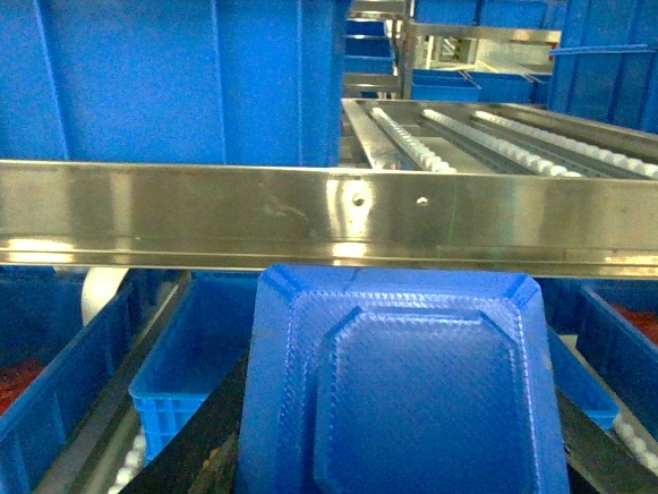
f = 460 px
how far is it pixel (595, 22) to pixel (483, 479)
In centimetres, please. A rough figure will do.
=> Around 126 cm, point to point.
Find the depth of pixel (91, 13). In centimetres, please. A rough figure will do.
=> Depth: 35 cm.
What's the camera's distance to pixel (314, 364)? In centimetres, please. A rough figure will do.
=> Approximately 6 cm.
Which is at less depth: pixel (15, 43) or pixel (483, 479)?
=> The closer one is pixel (483, 479).
